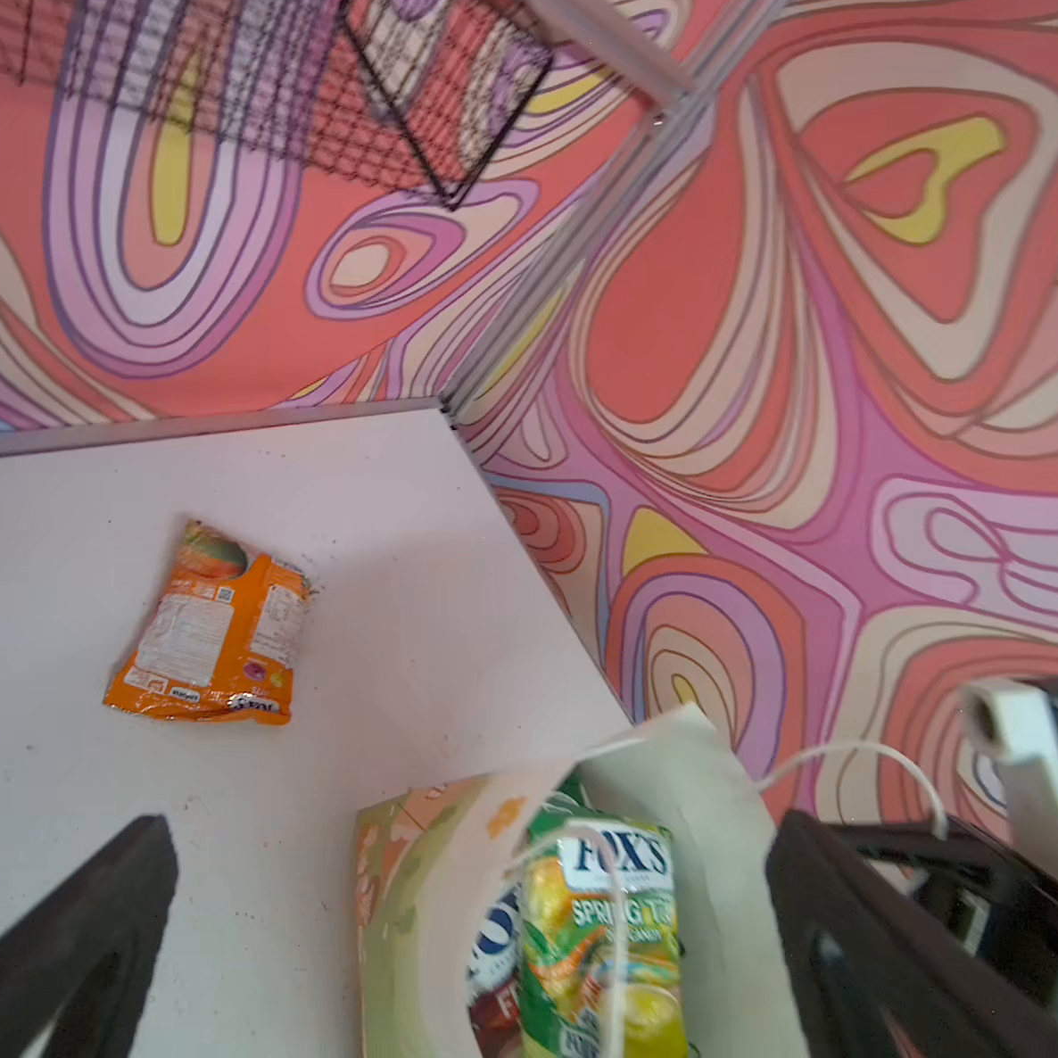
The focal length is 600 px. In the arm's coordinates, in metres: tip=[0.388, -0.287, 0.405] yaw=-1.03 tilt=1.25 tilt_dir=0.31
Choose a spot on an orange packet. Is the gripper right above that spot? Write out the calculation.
Orange packet: at (210, 662)
Going straight down, the gripper lands at: (68, 1016)
Gap right in the picture: about 0.020 m
Gap up in the picture: about 0.203 m
Picture right, in the arm's axes = (cos(yaw), sin(yaw)) = (cos(-1.03), sin(-1.03)) = (0.515, -0.857)
Picture up, in the arm's axes = (-sin(yaw), cos(yaw)) = (0.857, 0.515)
Move = gap right * picture right + gap up * picture up = 0.020 * (0.515, -0.857) + 0.203 * (0.857, 0.515) = (0.184, 0.087) m
Target = tip + move = (0.388, -0.287) + (0.184, 0.087) = (0.572, -0.200) m
Length of the move = sqrt(0.184^2 + 0.087^2) = 0.204 m
Lined up (within 0.02 m)? 0.204 >= 0.02, so no
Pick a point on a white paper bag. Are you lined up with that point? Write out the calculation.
White paper bag: at (435, 840)
Going straight down, the gripper lands at: (68, 1016)
Gap right in the picture: about 0.137 m
Gap up in the picture: about 0.066 m
Picture right, in the arm's axes = (cos(yaw), sin(yaw)) = (cos(-1.03), sin(-1.03)) = (0.515, -0.857)
Picture up, in the arm's axes = (-sin(yaw), cos(yaw)) = (0.857, 0.515)
Move = gap right * picture right + gap up * picture up = 0.137 * (0.515, -0.857) + 0.066 * (0.857, 0.515) = (0.127, -0.083) m
Target = tip + move = (0.388, -0.287) + (0.127, -0.083) = (0.515, -0.370) m
Length of the move = sqrt(0.127^2 + (-0.083)^2) = 0.152 m
Lined up (within 0.02 m)? 0.152 >= 0.02, so no
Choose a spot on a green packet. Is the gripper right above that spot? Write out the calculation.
Green packet: at (560, 974)
Going straight down, the gripper lands at: (68, 1016)
Gap right in the picture: about 0.192 m
Gap up in the picture: about 0.009 m
Picture right, in the arm's axes = (cos(yaw), sin(yaw)) = (cos(-1.03), sin(-1.03)) = (0.515, -0.857)
Picture up, in the arm's axes = (-sin(yaw), cos(yaw)) = (0.857, 0.515)
Move = gap right * picture right + gap up * picture up = 0.192 * (0.515, -0.857) + 0.009 * (0.857, 0.515) = (0.107, -0.160) m
Target = tip + move = (0.388, -0.287) + (0.107, -0.160) = (0.495, -0.447) m
Length of the move = sqrt(0.107^2 + (-0.160)^2) = 0.192 m
Lined up (within 0.02 m)? 0.192 >= 0.02, so no
